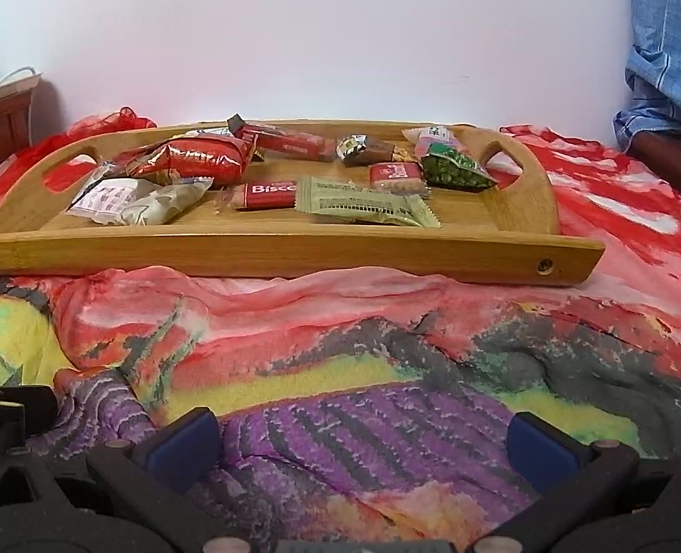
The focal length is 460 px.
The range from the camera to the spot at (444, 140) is 351 mm.
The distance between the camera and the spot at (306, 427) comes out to 155 mm.
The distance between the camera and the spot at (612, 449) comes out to 78 mm.
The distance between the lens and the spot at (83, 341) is 191 mm.
